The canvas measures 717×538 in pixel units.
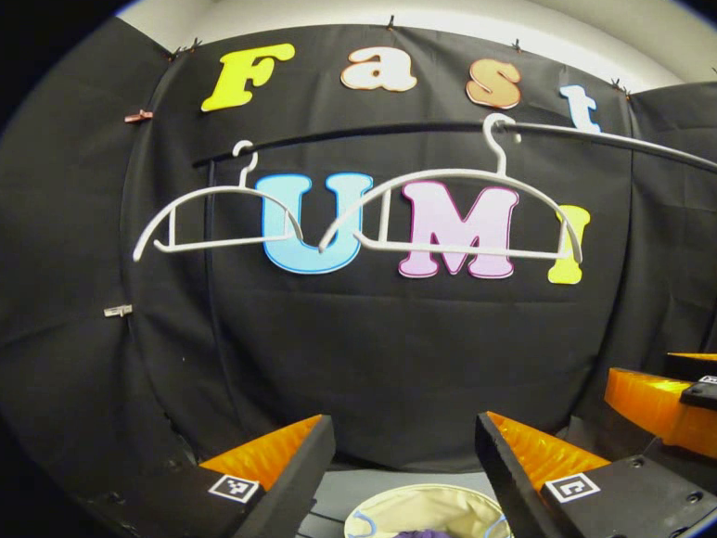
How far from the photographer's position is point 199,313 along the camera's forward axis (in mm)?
847

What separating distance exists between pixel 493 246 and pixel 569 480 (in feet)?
2.544

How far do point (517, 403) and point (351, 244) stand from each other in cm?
82.2

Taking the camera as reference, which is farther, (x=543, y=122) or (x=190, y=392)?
(x=190, y=392)

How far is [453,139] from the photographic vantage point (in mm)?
740

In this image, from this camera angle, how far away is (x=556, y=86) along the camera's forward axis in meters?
0.702

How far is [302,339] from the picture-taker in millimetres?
794

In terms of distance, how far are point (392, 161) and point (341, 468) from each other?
123.9 cm

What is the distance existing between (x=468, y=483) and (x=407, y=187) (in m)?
1.241

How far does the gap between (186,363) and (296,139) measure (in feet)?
2.924

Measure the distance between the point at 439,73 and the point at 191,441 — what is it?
171.6cm

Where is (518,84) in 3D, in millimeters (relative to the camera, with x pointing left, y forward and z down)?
(-505, 714, -729)

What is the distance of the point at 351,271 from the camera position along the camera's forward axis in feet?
2.504

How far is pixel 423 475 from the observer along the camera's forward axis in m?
0.881

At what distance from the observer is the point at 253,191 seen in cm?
45.4

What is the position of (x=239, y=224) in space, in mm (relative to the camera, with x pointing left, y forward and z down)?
(339, 785, -144)

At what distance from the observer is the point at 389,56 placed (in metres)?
0.725

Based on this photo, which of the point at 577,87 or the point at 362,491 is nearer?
the point at 577,87

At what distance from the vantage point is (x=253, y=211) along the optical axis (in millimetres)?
780

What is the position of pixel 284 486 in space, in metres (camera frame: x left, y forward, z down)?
(0.031, 0.078, 0.088)
